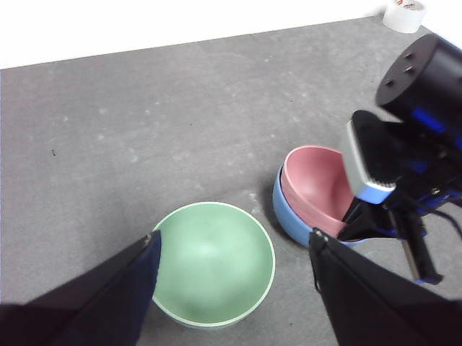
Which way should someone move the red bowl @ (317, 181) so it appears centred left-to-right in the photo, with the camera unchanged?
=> left
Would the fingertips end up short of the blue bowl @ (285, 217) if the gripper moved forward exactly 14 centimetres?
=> yes
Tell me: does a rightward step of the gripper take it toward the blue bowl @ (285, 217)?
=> yes
